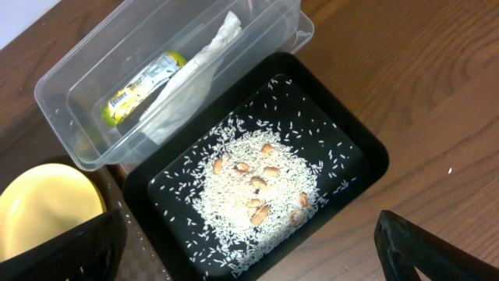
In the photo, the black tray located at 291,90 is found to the right of the gripper.
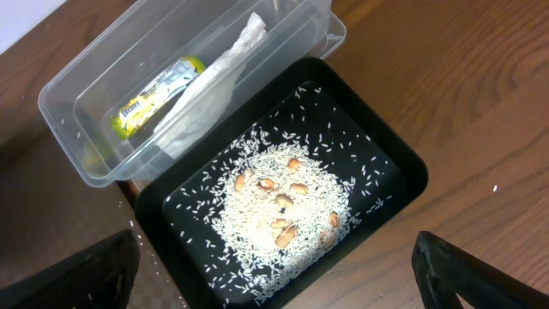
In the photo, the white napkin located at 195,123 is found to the left of the gripper.
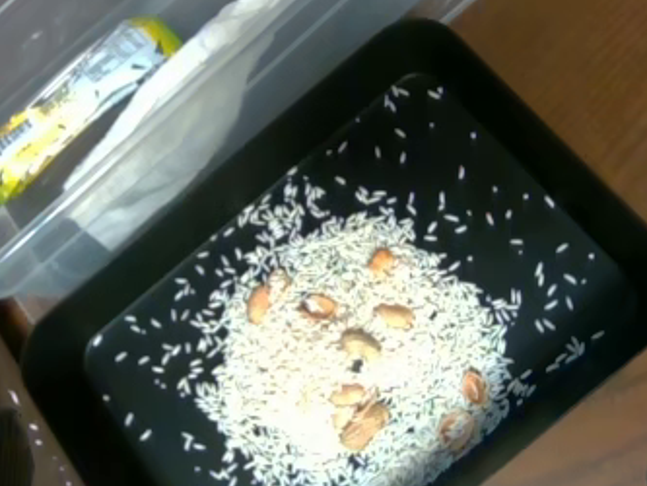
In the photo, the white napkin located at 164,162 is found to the left of the gripper.
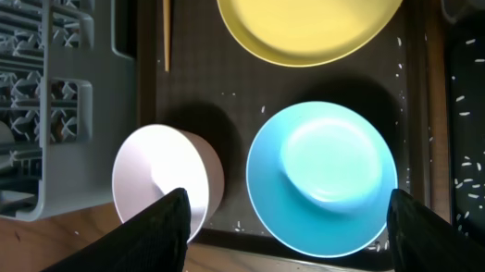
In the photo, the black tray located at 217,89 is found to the left of the gripper.
